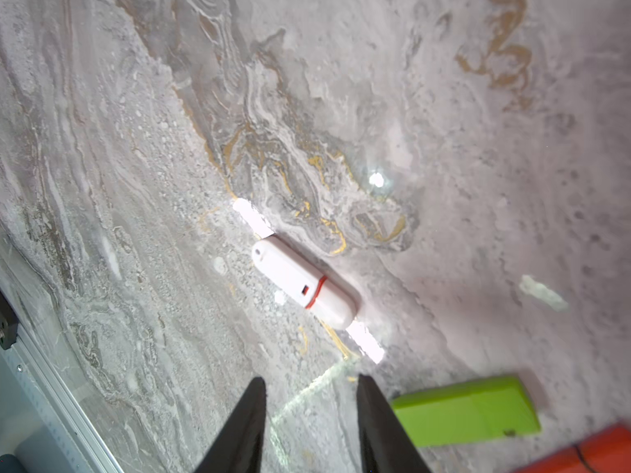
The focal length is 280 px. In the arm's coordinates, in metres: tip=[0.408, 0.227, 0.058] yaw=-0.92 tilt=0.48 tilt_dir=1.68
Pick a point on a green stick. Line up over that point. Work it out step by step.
Green stick: pixel (464, 415)
Going straight down, the gripper lands at: (348, 328)
Offset right in the image: about 0.052 m
Offset up in the image: about -0.018 m
Image right, in the arm's axes = (cos(yaw), sin(yaw)) = (cos(-0.92), sin(-0.92)) = (0.606, -0.796)
Image up, in the arm's axes = (-sin(yaw), cos(yaw)) = (0.796, 0.606)
Move = offset right * image right + offset up * image up = 0.052 * (0.606, -0.796) + (-0.018) * (0.796, 0.606) = (0.017, -0.052) m
Target = tip + move = (0.408, 0.227) + (0.017, -0.052) = (0.425, 0.175) m
Distance to move = sqrt(0.017^2 + (-0.052)^2) = 0.055 m
Lined up already (within 0.02 m)? 0.055 >= 0.02, so no
